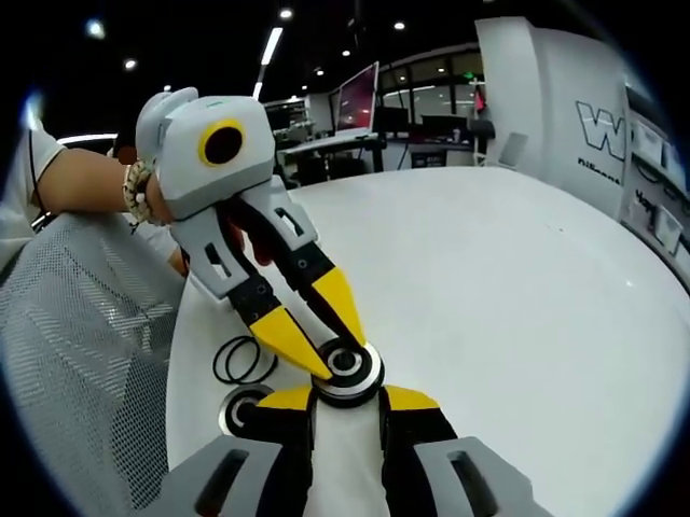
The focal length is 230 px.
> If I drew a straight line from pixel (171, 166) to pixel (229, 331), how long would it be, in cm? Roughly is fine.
I get 14 centimetres.
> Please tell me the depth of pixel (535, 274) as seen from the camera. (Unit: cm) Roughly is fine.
20 centimetres from the camera.
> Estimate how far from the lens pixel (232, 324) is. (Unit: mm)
Its depth is about 182 millimetres.
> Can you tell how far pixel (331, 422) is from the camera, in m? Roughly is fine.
It's roughly 0.11 metres from the lens.
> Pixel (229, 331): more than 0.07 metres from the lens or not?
Yes.
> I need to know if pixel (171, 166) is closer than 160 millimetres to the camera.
Yes.
